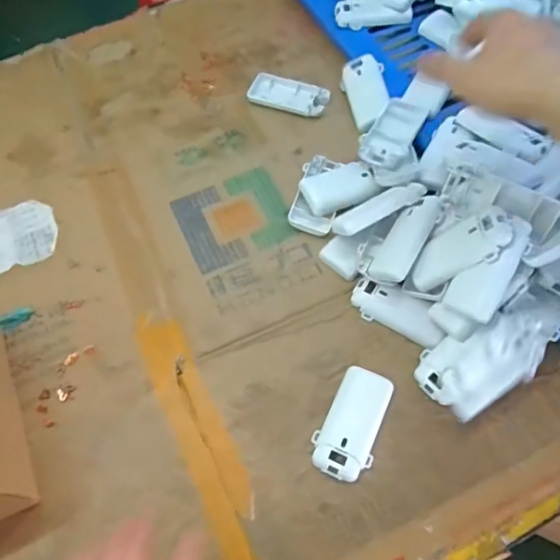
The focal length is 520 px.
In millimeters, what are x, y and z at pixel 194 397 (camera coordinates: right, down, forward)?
(-77, 106, 468)

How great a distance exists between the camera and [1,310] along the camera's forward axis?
53.0cm

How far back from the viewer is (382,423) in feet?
1.480

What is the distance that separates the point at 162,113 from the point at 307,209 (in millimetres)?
234

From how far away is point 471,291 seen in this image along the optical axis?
0.440m

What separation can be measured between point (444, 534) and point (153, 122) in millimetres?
526

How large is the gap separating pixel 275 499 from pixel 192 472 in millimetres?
73

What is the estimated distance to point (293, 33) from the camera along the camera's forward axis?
69.3 centimetres

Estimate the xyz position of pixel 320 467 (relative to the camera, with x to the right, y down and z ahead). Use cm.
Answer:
(3.4, 15.6, 43.2)

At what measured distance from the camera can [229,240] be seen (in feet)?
1.767

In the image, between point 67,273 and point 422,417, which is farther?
point 67,273

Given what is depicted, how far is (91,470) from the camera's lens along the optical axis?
44.9cm

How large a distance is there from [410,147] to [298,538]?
38.6cm

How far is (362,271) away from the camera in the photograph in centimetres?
49.5

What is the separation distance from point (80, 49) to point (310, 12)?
0.312m

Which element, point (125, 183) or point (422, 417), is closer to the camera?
point (422, 417)

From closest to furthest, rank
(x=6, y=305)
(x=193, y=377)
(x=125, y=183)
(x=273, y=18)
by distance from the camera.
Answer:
(x=193, y=377)
(x=6, y=305)
(x=125, y=183)
(x=273, y=18)

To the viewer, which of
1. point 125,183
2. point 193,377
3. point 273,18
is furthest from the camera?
point 273,18

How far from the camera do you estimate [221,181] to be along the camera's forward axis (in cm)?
56.9

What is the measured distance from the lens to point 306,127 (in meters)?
0.603

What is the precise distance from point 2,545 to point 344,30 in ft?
2.160

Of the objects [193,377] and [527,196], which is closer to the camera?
[527,196]

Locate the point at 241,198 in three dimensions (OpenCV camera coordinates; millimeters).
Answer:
(-41, -88, 557)
